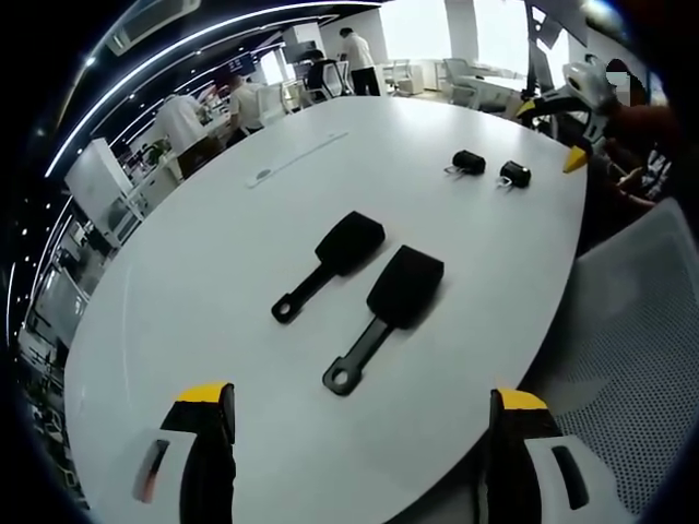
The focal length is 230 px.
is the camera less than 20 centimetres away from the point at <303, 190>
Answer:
no
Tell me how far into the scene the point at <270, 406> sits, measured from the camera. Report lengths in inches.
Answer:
roughly 7.7 inches
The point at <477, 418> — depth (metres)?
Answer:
roughly 0.157 metres
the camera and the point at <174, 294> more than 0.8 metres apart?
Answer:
no
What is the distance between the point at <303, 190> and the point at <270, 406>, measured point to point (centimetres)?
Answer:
roughly 34.7 centimetres
